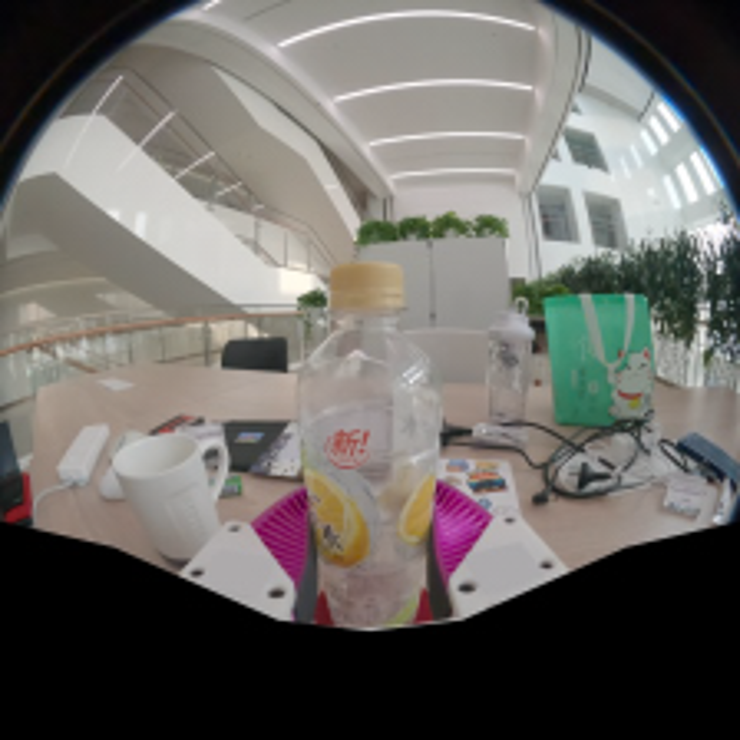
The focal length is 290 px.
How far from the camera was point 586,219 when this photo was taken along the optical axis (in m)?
4.594

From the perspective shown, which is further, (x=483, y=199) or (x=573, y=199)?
(x=483, y=199)

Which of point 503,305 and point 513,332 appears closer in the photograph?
point 513,332

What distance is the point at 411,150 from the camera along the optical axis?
6.014 m

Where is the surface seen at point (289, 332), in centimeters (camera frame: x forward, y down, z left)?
(553.7, -72.5, 160.2)

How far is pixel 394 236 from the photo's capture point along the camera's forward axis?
9.689 ft

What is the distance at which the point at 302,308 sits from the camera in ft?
11.318

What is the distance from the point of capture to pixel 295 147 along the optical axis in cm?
449.3

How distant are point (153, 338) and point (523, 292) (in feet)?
15.751

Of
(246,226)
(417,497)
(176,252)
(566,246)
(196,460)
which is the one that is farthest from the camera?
(566,246)

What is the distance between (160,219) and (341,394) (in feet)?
13.113

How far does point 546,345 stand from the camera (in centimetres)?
270.2

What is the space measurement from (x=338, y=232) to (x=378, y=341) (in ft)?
23.965

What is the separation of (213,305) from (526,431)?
4572 mm

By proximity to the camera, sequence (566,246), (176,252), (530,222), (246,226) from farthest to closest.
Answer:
1. (530,222)
2. (566,246)
3. (246,226)
4. (176,252)

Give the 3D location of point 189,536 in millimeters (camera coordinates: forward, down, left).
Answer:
(170, 138, 148)

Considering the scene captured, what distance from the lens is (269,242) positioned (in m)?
4.938

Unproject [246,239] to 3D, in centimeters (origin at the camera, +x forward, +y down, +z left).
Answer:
(467.5, -242.0, 232.5)

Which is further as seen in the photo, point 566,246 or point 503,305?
point 566,246

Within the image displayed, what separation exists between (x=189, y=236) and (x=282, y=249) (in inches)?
97.23

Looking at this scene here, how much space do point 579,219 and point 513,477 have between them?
7.591 meters

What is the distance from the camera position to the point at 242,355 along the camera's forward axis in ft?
5.193

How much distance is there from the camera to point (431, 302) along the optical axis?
284.2 cm
